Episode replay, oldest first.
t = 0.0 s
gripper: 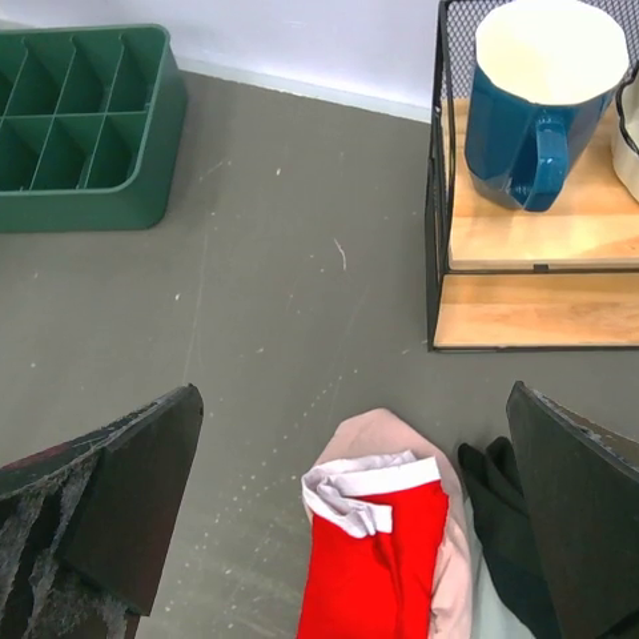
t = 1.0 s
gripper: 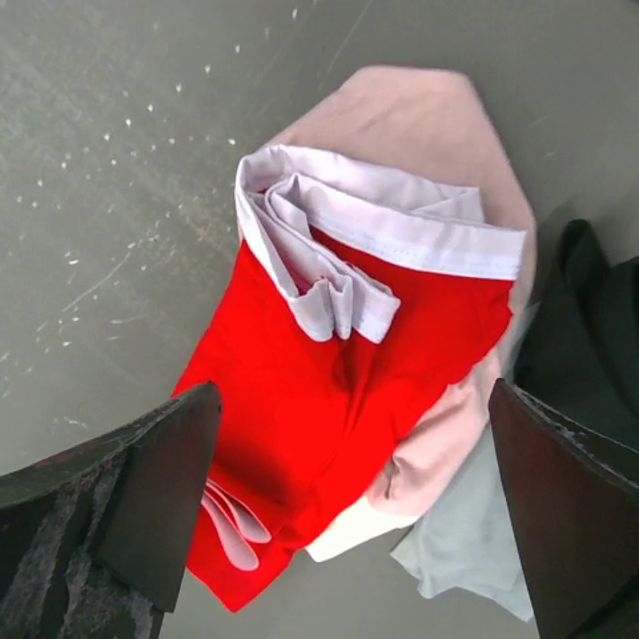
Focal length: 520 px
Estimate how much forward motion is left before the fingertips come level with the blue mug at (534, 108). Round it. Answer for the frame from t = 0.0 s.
about 7 inches
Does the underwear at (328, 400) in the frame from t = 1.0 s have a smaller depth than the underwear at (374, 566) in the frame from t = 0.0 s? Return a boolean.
true
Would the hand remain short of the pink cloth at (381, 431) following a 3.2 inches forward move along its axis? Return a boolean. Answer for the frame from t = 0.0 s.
true
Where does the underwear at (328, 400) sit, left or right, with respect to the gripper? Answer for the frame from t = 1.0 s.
left
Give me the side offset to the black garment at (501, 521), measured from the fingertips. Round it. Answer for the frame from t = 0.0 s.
right 4 inches
